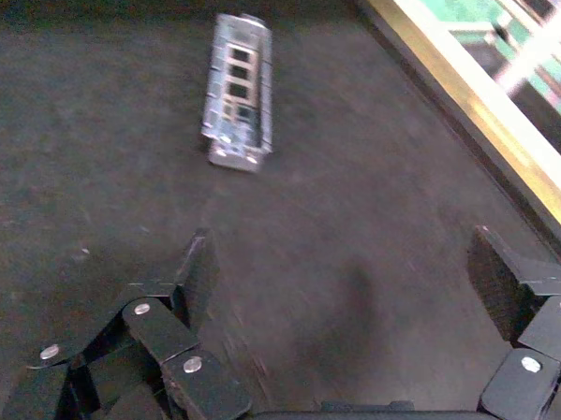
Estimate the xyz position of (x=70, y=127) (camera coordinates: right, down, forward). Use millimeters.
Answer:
(-107, -42, 221)

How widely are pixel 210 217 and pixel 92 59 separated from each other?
122mm

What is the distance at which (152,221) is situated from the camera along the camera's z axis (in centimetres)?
20.7

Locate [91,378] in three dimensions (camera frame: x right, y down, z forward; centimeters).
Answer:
(-4.5, 4.0, 10.0)

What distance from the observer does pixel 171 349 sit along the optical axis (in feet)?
0.308

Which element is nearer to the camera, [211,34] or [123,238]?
[123,238]

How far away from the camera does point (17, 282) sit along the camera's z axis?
0.571ft

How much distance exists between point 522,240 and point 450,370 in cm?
13.8

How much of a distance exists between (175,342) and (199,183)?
141mm

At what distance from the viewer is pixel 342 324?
0.699 ft

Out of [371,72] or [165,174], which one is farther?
[371,72]

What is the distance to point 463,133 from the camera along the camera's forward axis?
341mm

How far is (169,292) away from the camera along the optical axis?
0.119m

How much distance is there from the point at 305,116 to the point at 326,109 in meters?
0.020

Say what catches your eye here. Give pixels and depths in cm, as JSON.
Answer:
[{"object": "black panel", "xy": [61, 179], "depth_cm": 20.4}]

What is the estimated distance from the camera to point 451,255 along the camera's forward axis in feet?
0.867

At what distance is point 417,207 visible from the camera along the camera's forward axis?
0.273m
